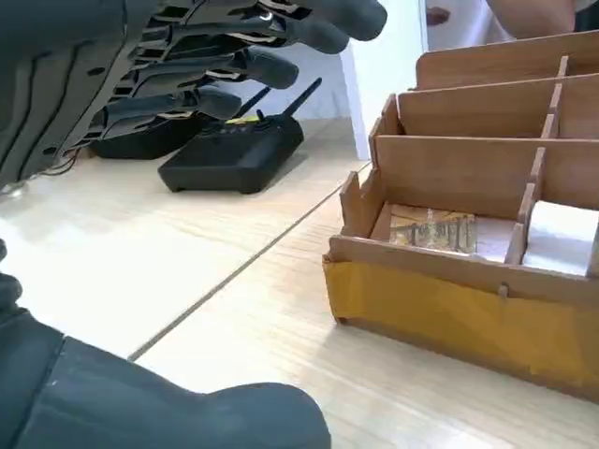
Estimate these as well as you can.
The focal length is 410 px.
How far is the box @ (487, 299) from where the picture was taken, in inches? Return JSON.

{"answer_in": 7.8}

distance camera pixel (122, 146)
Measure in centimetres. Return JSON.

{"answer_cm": 77.1}

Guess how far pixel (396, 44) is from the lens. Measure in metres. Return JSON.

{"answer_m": 0.508}

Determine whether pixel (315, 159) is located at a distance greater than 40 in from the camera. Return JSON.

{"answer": false}

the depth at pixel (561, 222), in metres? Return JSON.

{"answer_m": 0.199}

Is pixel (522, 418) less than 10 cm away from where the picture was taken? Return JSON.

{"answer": false}

